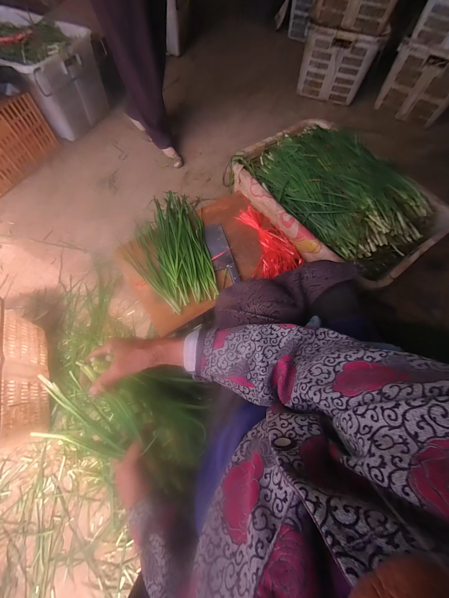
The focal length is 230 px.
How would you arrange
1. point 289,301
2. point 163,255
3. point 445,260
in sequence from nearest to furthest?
point 289,301, point 163,255, point 445,260

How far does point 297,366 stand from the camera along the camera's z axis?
34.7cm

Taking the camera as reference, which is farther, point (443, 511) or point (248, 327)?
point (248, 327)

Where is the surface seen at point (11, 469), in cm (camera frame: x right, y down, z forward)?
(-71.8, 57.6, 78.8)

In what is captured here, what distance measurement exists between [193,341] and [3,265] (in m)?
1.276

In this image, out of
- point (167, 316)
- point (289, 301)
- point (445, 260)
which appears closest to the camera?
point (289, 301)

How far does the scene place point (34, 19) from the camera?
142.8 centimetres

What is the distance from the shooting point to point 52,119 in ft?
4.511

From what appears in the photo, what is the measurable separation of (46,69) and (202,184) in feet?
3.088

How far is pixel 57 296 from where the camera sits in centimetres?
106.6

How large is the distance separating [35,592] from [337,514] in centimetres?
106.9

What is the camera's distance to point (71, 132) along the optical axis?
148.8 cm

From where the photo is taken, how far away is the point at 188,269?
2.395ft

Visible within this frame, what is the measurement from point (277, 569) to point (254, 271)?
64.7 cm

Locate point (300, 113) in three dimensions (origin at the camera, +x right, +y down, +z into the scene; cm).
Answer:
(62.6, -152.6, 192.3)

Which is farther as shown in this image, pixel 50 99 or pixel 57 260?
pixel 50 99

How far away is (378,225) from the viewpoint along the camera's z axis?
0.707 meters

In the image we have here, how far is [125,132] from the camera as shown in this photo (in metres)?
1.543

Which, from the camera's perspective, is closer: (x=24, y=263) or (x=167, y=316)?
(x=167, y=316)

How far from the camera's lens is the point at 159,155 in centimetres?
144.2

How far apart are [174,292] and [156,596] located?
58.2 centimetres

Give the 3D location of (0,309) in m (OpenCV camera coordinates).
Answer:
(-0.701, 0.032, 0.733)

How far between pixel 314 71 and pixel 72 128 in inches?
67.88
